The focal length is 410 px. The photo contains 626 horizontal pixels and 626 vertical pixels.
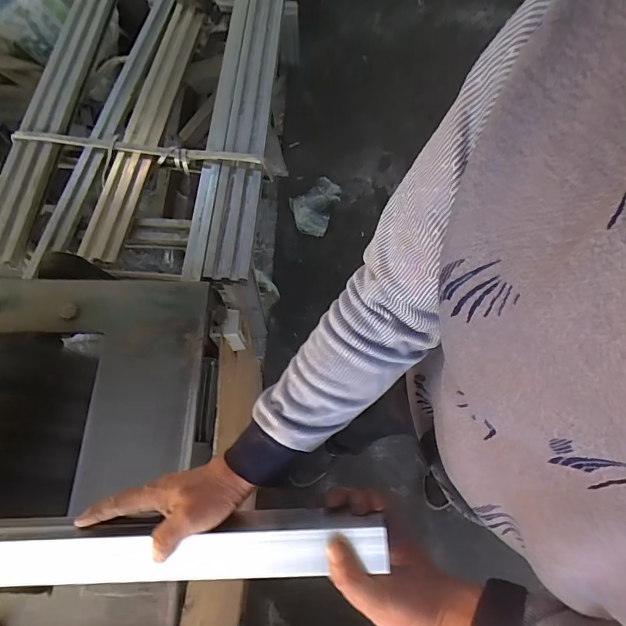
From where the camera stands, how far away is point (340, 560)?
0.363 metres

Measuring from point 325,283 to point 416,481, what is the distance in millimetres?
746

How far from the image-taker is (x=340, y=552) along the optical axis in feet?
1.203

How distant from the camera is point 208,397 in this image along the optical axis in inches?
38.18

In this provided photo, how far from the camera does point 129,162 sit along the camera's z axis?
1.030 metres

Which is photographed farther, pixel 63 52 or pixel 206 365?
pixel 63 52

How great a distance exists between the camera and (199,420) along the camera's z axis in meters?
0.942

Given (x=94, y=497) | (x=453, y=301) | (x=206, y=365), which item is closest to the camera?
(x=453, y=301)

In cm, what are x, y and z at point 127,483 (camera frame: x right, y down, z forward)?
(-26.6, 24.3, 58.0)

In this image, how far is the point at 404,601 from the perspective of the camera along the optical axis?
0.366 meters

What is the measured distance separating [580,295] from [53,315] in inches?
27.75

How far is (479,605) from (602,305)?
0.325 meters

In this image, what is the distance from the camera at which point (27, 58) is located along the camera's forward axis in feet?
5.321

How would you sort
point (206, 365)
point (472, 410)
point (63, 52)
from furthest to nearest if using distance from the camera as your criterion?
point (63, 52) > point (206, 365) > point (472, 410)

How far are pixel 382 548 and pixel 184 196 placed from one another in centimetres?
137.5

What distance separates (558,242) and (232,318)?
0.537 metres

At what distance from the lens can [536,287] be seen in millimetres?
207

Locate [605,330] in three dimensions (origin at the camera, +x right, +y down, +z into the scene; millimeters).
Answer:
(133, 8, 187)

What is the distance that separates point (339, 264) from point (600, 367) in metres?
1.411

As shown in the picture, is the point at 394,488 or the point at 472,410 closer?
the point at 472,410

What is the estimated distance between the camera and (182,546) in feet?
1.261

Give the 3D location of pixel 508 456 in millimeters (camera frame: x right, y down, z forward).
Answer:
(149, 109, 313)

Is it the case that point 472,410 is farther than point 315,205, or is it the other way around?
point 315,205
